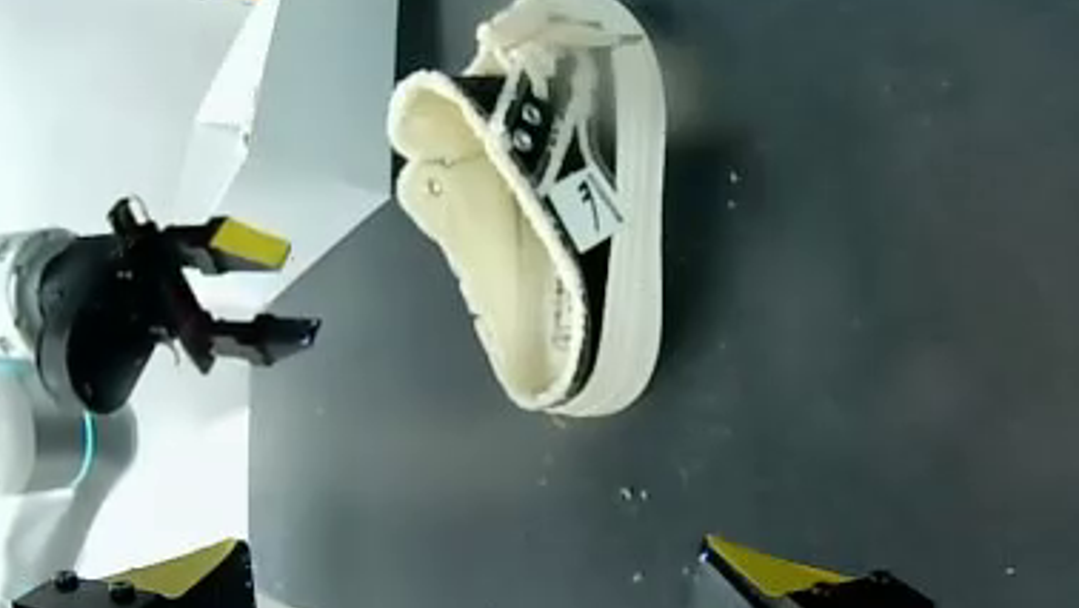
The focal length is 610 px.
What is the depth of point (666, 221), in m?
0.29
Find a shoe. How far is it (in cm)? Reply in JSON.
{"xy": [535, 149], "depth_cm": 26.5}
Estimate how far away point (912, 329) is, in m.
0.19
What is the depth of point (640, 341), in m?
0.28
